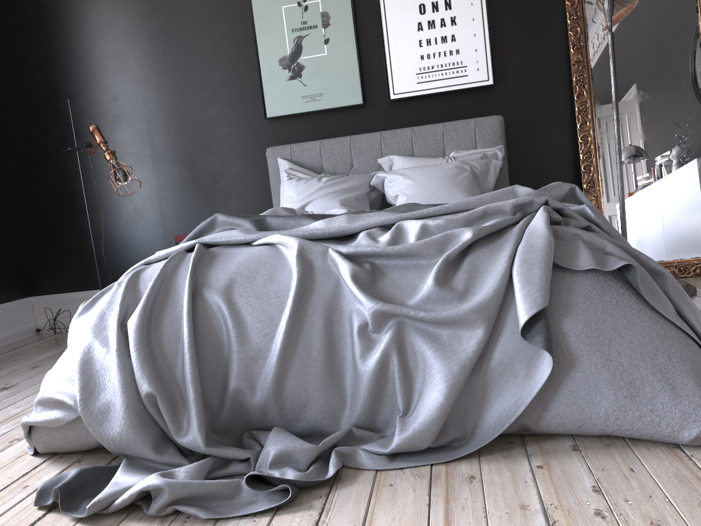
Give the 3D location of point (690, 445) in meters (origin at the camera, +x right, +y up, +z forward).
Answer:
(0.96, -0.48, 1.71)

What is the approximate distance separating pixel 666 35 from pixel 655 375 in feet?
11.2

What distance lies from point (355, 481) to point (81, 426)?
1.00 metres

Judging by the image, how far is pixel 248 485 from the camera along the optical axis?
1671 millimetres

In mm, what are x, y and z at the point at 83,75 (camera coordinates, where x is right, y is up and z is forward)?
(-2185, 1629, 4961)

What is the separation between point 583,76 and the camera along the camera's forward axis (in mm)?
4279

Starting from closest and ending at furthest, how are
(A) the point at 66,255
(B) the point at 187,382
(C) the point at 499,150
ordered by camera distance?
(B) the point at 187,382 → (C) the point at 499,150 → (A) the point at 66,255

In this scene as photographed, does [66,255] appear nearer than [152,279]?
No

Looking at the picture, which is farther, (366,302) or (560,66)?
(560,66)

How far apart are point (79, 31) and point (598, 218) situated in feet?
14.7

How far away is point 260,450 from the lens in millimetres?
1908

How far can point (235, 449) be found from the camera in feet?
6.09

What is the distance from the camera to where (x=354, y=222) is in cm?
248

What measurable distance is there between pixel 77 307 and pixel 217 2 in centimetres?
278

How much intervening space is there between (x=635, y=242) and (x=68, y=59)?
4633 mm

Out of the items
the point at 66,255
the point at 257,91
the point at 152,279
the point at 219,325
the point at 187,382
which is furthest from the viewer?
the point at 66,255

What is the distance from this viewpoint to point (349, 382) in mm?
1979

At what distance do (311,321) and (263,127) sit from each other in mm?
3114

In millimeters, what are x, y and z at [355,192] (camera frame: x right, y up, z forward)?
(35, 564, 4122)

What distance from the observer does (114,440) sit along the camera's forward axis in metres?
1.92

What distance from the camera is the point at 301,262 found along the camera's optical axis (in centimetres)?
211

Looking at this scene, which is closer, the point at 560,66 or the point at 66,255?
the point at 560,66

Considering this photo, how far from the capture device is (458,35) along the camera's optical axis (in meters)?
4.43
